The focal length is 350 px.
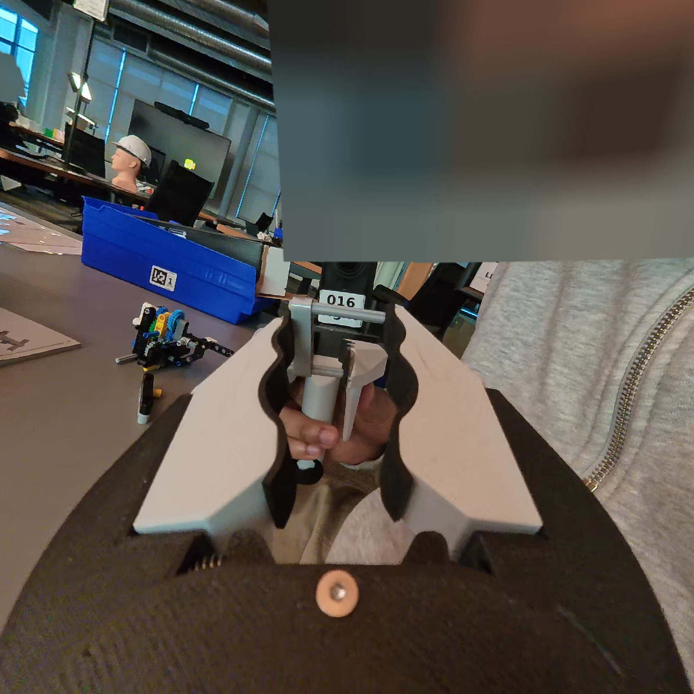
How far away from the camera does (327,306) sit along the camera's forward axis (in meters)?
0.144

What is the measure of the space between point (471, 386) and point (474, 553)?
4.4cm

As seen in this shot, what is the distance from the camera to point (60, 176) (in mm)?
2201

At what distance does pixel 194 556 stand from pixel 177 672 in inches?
0.70

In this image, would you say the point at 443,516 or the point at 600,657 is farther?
the point at 443,516

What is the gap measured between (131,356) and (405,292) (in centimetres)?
285.4

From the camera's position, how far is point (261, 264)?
60.6 cm

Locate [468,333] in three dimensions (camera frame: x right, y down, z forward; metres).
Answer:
(1.427, -0.162, 4.214)

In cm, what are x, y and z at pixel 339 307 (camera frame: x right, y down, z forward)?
(-0.3, -1.6, 14.6)

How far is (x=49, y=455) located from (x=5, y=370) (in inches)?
4.11

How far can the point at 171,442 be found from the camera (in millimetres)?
78

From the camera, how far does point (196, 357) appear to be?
366mm

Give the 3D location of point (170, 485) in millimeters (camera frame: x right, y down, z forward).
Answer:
(-35, 27, 68)

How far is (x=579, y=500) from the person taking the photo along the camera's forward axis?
6.7 cm

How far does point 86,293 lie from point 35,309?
0.100 metres

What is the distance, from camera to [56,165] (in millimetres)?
2215

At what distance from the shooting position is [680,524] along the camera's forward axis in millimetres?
125

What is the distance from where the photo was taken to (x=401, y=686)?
42 millimetres
